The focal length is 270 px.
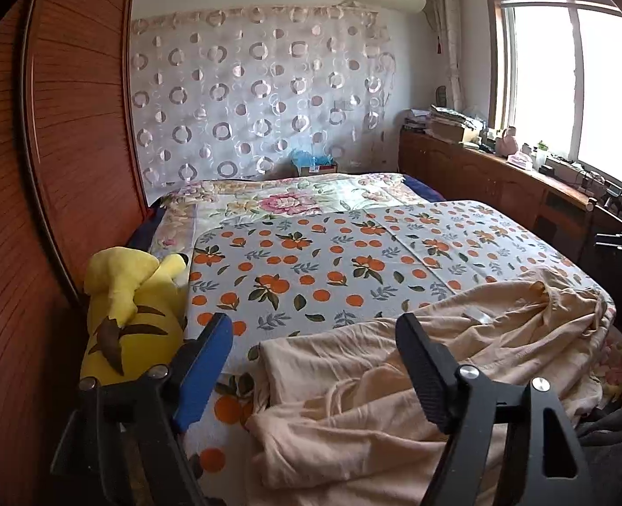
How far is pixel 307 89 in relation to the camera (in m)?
1.81

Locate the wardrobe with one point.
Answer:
[34,218]

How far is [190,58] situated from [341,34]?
1154 millimetres

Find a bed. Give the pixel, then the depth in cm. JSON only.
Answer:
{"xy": [320, 262], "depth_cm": 36.4}

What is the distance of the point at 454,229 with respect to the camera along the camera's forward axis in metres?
0.45

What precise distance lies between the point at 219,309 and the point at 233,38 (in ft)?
6.64

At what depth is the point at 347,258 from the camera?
374 mm

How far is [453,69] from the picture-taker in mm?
1627

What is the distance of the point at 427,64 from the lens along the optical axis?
1.88 meters

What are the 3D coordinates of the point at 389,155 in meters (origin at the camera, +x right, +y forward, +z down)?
(0.703, 2.256, -0.865)

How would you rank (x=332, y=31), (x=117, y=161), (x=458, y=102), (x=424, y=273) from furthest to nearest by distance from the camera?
(x=458, y=102) → (x=332, y=31) → (x=117, y=161) → (x=424, y=273)

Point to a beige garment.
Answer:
(408, 376)

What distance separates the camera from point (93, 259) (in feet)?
1.38

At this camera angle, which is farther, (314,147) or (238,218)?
(314,147)

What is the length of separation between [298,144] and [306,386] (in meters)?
2.08

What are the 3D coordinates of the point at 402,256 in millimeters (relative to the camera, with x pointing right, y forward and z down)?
(132, 378, 5)

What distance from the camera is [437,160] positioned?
183.5 cm

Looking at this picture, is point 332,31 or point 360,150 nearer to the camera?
point 332,31

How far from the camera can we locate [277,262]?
36.3 cm

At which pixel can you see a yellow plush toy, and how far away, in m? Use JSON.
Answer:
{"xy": [131, 306], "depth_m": 0.363}

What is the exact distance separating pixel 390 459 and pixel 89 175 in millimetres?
945
